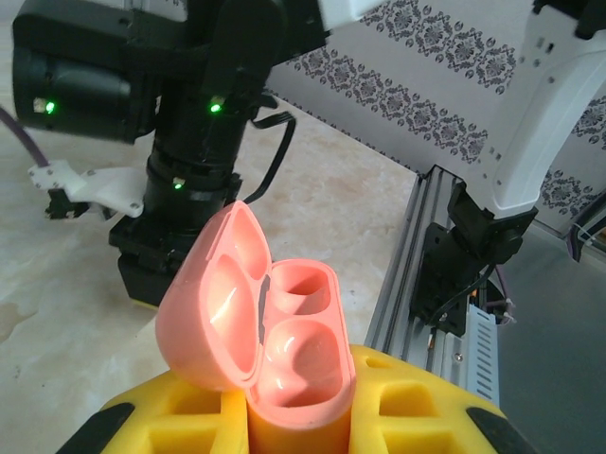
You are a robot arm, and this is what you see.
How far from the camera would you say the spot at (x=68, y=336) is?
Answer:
Around 29.8 centimetres.
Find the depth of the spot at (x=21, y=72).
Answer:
Close to 17.8 centimetres.
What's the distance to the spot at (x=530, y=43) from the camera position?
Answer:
The depth is 29.4 centimetres.
